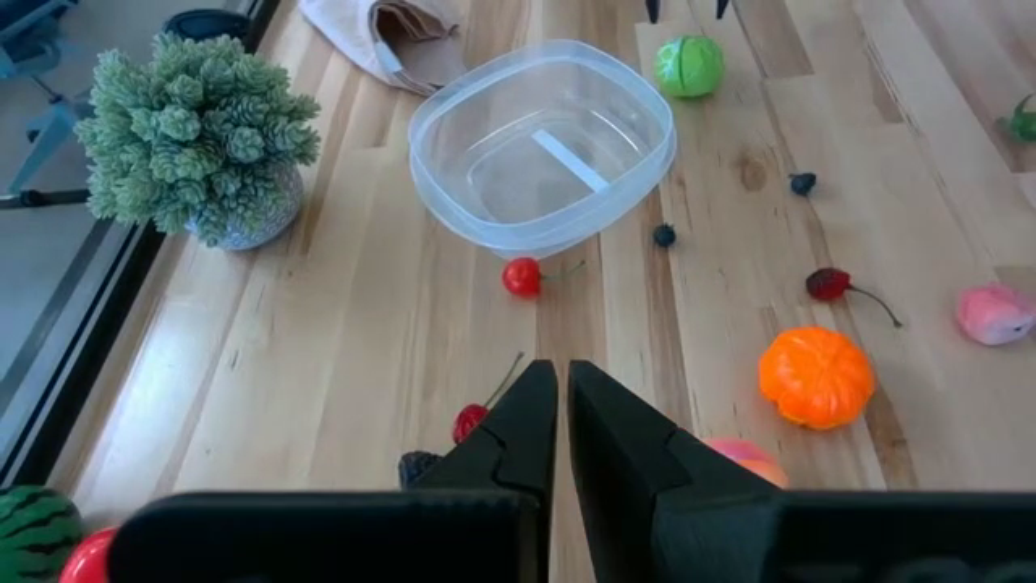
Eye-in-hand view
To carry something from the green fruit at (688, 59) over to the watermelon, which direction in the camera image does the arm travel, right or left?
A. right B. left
B

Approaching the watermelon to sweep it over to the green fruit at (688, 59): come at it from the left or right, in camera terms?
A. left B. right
A

